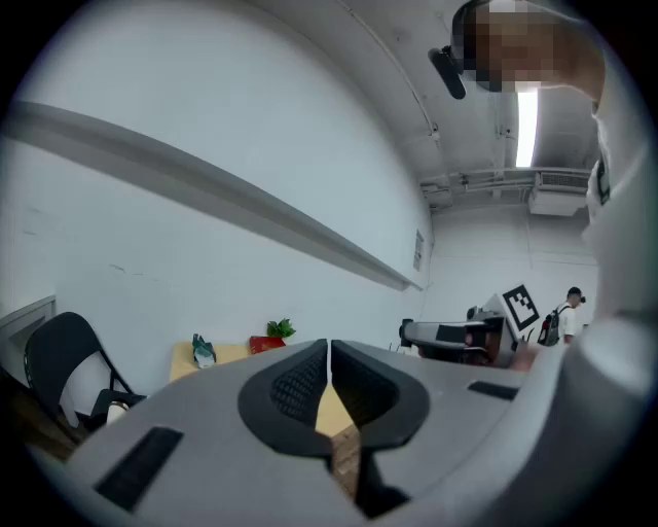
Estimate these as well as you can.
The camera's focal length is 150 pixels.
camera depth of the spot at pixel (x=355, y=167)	105.6 cm.
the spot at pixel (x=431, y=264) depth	263.9 cm.
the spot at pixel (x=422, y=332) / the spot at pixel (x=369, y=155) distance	149.3 cm.
